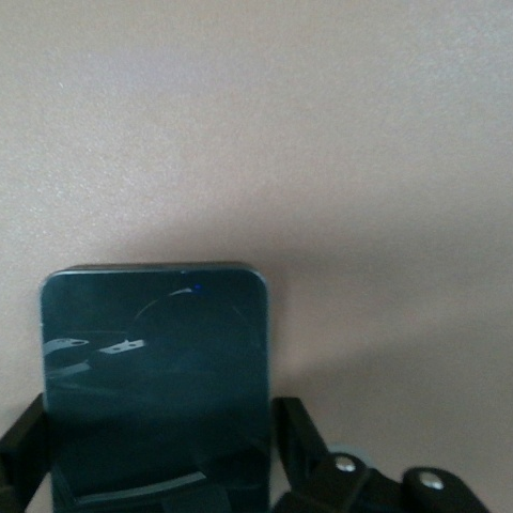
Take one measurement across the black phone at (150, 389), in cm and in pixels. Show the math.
Actual span ≈ 6.9 cm
Edges: (45, 392), (269, 387)
Apparent span = √((269 - 45)² + (392 - 387)²) = 224 px
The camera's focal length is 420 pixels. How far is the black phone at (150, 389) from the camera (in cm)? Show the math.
Distance from the camera = focal length · actual span / apparent span = 420 · 6.9 / 224 = 12.9 cm
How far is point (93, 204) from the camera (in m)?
0.15
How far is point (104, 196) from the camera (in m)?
0.14
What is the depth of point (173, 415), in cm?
12.8
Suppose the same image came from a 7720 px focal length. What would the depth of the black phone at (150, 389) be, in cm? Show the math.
Distance from the camera = focal length · actual span / apparent span = 7720 · 6.9 / 224 = 237.8 cm
